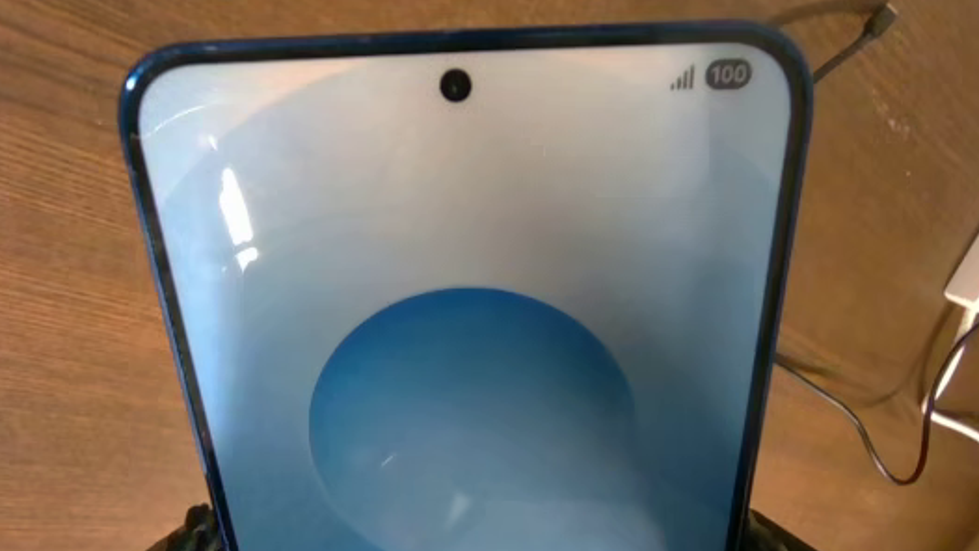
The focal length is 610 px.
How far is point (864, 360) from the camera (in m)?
0.470
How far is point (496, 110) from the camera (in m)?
0.064
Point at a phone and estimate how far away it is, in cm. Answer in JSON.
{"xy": [468, 215], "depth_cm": 6.9}
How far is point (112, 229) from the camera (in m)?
0.214
